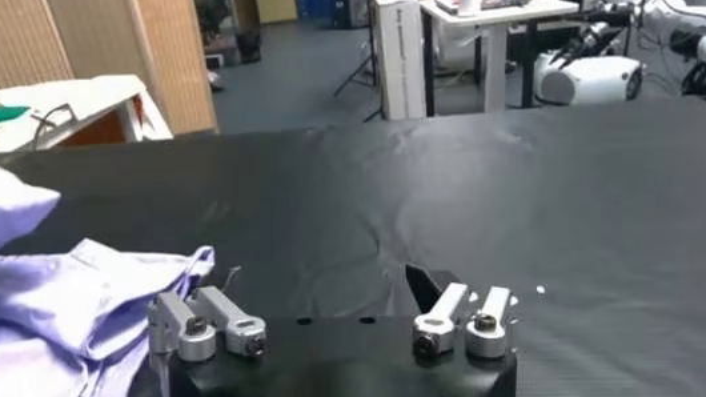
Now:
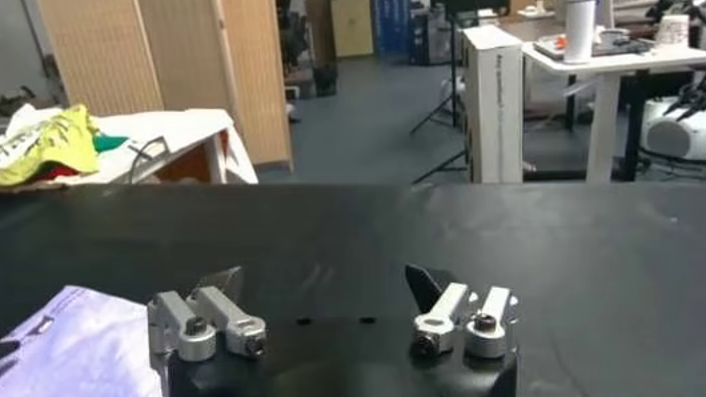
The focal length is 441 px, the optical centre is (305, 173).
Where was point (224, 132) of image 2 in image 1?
[137, 98]
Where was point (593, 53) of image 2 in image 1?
[482, 7]
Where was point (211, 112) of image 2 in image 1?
[121, 78]
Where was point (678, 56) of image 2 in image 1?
[550, 7]
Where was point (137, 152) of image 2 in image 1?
[40, 121]
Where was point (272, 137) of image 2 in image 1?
[195, 106]
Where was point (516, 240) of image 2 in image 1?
[390, 165]
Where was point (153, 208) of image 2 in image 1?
[55, 170]
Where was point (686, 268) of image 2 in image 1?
[519, 173]
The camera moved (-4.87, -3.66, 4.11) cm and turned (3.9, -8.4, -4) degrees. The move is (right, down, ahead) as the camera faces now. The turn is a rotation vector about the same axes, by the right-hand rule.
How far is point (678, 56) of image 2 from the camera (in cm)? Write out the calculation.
Match in image 1: (550, 7)
Lens distortion: small
Without the rotation = (550, 7) rotated by (-3.9, 8.4, 4) degrees = (647, 47)
Parallax in x = 647 - 678 = -31 px
Pixels from centre = 647 - 305 = 342 px
Depth = (focal length · move right - pixels from centre · move ahead) / parallax = (441 · (-4.87) - 342 · 4.11) / (-31) = (-2147.67 - 1405.62) / (-31) = -3553.29 / (-31) = 114.6 cm
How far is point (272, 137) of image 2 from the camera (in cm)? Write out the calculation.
Match in image 1: (195, 106)
Lens distortion: small
Without the rotation = (195, 106) rotated by (-3.9, 8.4, 4) degrees = (266, 133)
Parallax in x = 266 - 272 = -6 px, too small to triangulate
Estimated depth ≈ 291.9 cm
